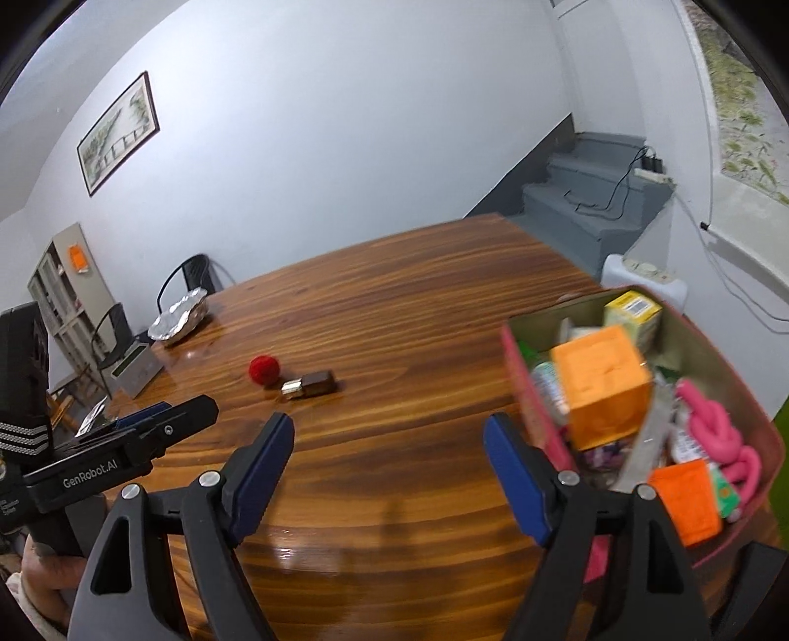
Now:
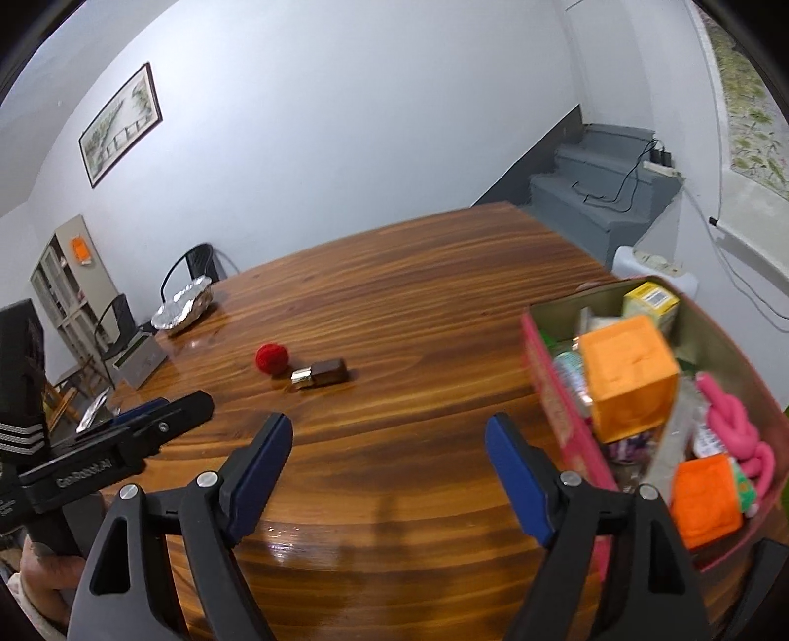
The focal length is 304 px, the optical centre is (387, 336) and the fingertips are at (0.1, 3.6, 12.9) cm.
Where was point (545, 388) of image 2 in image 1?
[524, 398]
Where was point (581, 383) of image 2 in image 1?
[558, 393]
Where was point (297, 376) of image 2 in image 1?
[288, 387]
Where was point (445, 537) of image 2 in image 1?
[436, 539]
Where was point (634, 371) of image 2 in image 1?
[605, 381]
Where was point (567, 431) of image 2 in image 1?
[543, 439]
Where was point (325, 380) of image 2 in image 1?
[315, 391]
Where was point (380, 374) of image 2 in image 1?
[368, 385]
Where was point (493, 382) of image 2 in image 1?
[477, 391]
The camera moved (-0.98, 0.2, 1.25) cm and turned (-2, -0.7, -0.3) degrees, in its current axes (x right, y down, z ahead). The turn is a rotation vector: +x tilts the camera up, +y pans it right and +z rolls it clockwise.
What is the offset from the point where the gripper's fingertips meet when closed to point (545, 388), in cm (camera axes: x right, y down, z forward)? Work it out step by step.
Match in image 1: (524, 398)
Lens distortion: too large to triangulate
Depth ≈ 20.3 cm
Right of the camera ≈ 11.8 cm
Down from the camera ≈ 3.9 cm
Offset = (right, down, depth) - fingertips = (11.8, 3.9, 20.3) - (0.1, 3.6, 12.9) = (11.7, 0.3, 7.4) cm
Between the fingers? no
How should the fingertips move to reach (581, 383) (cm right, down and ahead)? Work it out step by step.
Match in image 1: (558, 393)
Lens distortion: too large to triangulate
Depth ≈ 18.3 cm
Right of the camera ≈ 13.8 cm
Down from the camera ≈ 3.3 cm
Offset = (right, down, depth) - fingertips = (13.8, 3.3, 18.3) - (0.1, 3.6, 12.9) = (13.7, -0.3, 5.4) cm
Between the fingers? no
